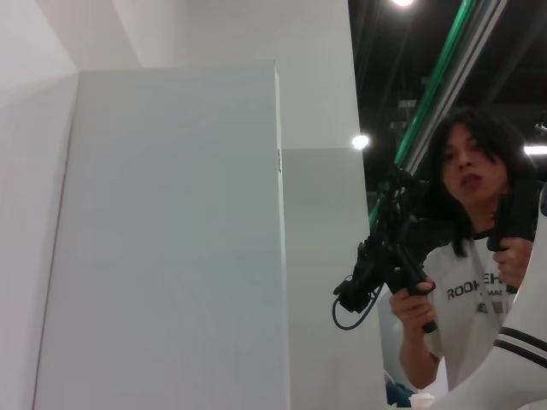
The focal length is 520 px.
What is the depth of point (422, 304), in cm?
92.2
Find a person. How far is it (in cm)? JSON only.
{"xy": [471, 257], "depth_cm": 112.5}
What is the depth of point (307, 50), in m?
2.060
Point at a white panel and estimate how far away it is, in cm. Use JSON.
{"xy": [171, 238], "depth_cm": 84.1}
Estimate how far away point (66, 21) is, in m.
0.942
